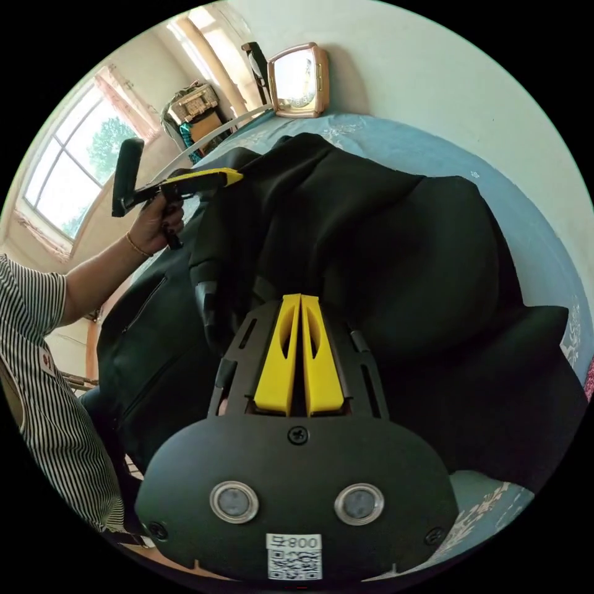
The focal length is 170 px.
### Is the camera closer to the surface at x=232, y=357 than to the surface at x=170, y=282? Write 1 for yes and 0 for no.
1

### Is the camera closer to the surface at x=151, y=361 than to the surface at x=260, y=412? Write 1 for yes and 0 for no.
0

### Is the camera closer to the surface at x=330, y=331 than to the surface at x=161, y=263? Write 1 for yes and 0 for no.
1

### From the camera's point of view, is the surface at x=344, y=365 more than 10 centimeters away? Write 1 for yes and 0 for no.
0

